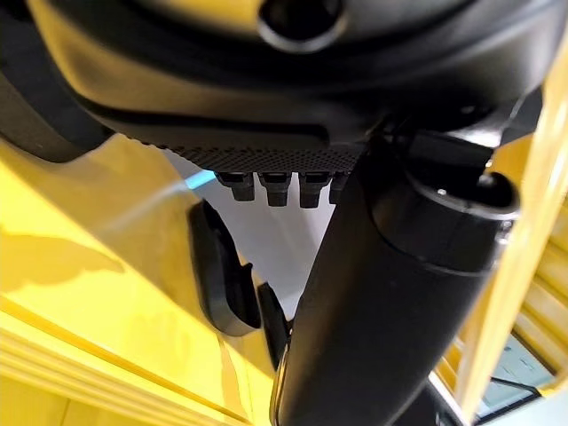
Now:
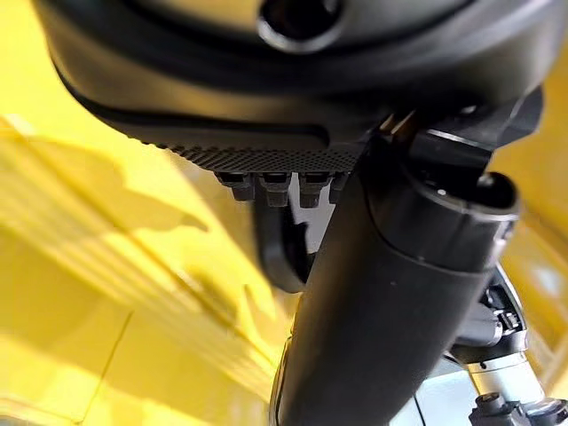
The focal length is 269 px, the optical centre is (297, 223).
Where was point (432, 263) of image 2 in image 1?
on the gripper
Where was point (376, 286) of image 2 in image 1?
on the gripper
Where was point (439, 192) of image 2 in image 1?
on the gripper
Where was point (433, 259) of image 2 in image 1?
on the gripper
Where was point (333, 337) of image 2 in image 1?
on the gripper
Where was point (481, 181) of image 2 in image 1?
on the gripper
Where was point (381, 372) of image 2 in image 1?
on the gripper
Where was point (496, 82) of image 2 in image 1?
on the gripper
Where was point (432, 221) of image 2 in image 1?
on the gripper
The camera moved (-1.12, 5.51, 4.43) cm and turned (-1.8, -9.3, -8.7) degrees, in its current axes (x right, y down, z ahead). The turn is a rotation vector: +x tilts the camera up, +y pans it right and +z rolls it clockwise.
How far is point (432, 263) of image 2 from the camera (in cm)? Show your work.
In image 1: it moves with the camera, so can't triangulate
Depth by eye: about 6.1 cm
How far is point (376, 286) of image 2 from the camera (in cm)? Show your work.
In image 1: it moves with the camera, so can't triangulate
Depth by eye: about 6.8 cm
